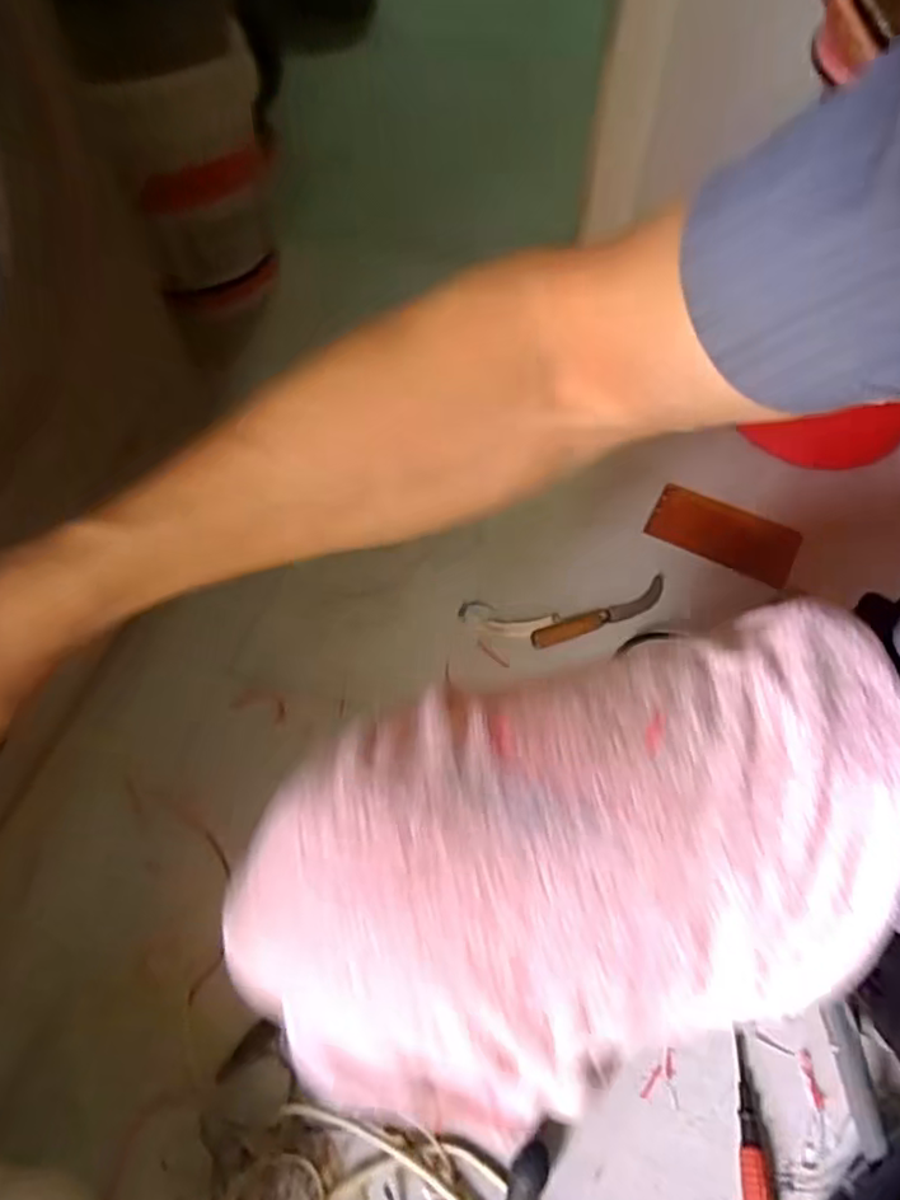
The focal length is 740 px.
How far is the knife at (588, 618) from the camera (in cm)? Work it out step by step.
Edges: (532, 647), (663, 587)
Physical span parallel to the image plane ≈ 16.7 cm
Span in the image = √((663 − 532)² + (647 − 587)²) = 144 px
Distance from the camera = focal length × physical span / span in the image = 740 × 16.7 / 144 = 85.8 cm
